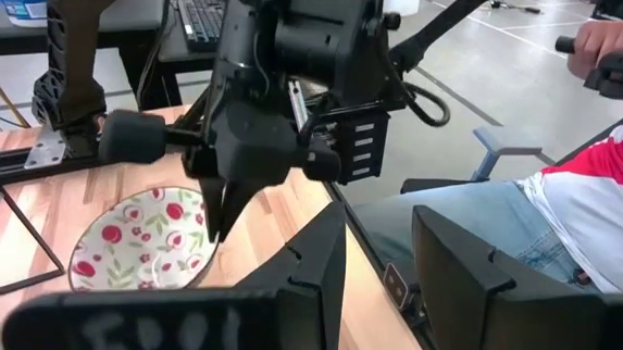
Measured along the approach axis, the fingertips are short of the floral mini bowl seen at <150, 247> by 191 mm.
